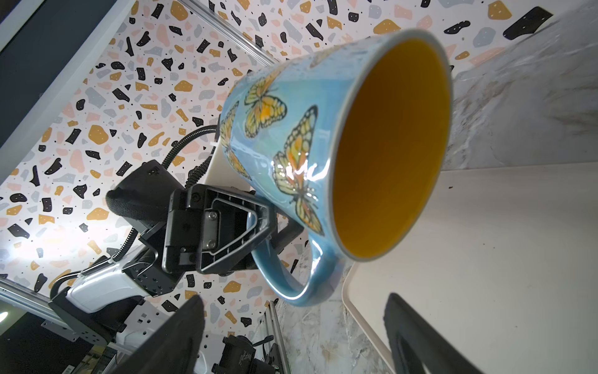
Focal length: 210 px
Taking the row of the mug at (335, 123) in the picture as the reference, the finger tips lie below it.
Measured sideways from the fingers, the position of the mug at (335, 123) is 0.4 in right.
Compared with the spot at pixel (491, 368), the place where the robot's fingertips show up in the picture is higher.
